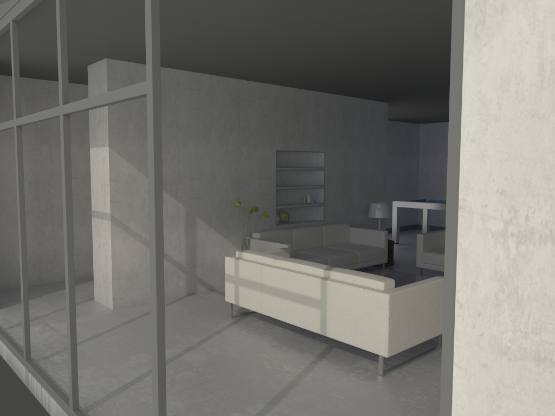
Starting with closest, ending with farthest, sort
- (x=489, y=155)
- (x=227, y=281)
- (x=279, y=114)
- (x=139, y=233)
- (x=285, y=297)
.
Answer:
(x=489, y=155) → (x=285, y=297) → (x=227, y=281) → (x=139, y=233) → (x=279, y=114)

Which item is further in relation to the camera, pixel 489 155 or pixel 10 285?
pixel 10 285

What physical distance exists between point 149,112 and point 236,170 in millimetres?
3951

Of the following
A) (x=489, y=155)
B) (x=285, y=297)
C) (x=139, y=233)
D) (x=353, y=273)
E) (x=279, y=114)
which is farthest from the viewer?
(x=279, y=114)

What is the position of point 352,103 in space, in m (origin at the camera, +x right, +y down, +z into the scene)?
(1.12, -1.56, 7.17)

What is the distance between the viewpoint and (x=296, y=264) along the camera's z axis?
13.0 feet

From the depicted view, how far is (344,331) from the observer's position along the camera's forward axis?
3.52 meters

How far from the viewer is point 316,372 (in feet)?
11.1

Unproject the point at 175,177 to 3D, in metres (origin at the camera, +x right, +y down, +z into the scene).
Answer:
(-1.12, -0.34, 5.26)

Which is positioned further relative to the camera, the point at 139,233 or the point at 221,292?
the point at 221,292

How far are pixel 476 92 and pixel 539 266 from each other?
1.09 ft

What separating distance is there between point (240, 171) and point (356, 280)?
9.01ft

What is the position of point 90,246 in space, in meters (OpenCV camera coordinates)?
(-2.47, 0.50, 6.33)

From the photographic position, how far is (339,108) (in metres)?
6.98

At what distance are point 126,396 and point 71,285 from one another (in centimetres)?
85

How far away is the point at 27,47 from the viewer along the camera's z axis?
4266mm

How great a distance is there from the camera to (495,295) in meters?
0.89

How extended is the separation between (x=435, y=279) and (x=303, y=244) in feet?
9.15

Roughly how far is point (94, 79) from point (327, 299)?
3.28 metres

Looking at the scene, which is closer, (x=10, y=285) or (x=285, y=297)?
(x=285, y=297)

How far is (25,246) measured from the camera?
3.40 meters

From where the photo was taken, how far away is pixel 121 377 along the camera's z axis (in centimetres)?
330

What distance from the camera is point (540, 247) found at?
82 cm
